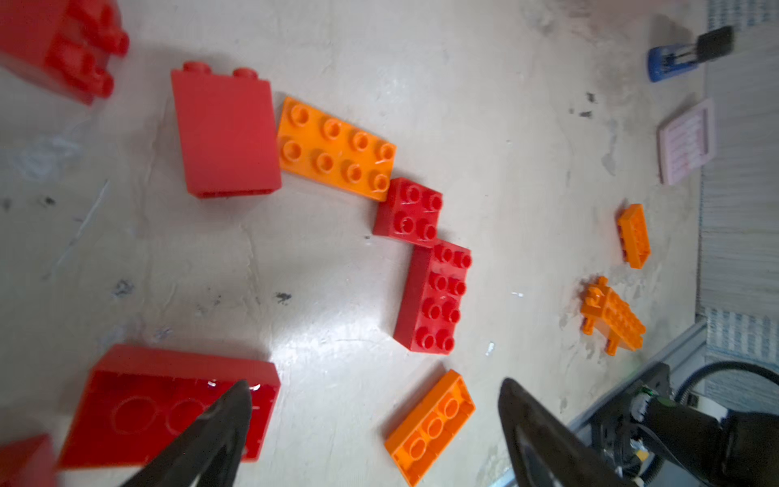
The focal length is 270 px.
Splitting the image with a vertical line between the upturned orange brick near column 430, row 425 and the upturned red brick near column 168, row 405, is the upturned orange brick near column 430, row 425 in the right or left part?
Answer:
Right
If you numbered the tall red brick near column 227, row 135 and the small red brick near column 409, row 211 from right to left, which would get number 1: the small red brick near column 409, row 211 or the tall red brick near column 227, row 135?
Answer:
The small red brick
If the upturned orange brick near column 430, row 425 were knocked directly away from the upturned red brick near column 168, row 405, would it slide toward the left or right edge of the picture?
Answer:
Right
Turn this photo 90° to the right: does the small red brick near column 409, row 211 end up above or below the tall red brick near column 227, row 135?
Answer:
Below
